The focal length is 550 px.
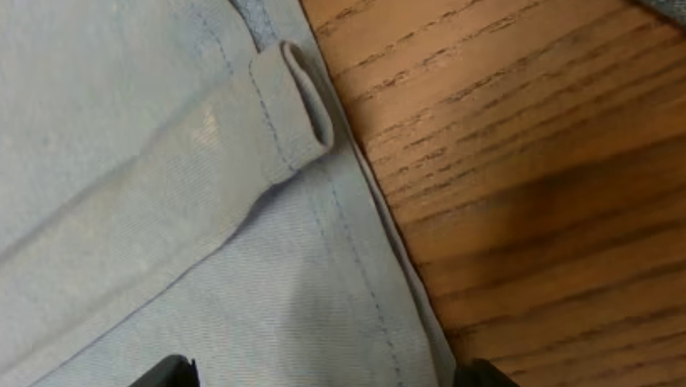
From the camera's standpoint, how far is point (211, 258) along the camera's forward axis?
14.9cm

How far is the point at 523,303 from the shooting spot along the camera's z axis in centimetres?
13.0

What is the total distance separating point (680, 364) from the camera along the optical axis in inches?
4.84

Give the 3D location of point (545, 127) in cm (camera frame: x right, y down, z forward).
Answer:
(4.5, -1.5, 12.4)

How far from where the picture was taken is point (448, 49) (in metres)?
0.127

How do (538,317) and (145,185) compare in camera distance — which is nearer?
(538,317)

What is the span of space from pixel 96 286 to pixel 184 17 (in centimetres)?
8.3

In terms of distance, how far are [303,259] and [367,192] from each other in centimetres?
2.5

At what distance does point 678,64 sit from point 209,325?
130 millimetres

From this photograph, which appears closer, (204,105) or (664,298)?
(664,298)

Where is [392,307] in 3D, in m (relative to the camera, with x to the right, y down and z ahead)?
(0.012, 0.028, 0.137)

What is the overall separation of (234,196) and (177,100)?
0.030m

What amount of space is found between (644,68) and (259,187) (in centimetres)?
9.3

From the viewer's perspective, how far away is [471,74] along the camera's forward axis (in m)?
0.126

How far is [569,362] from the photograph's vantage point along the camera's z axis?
0.129 metres

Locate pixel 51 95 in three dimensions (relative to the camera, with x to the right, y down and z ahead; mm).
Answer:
(-86, -29, 156)

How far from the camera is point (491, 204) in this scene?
129 millimetres

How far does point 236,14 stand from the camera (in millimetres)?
139

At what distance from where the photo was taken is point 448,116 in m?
0.129

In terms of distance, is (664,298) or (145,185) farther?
(145,185)

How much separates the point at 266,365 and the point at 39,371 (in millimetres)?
79
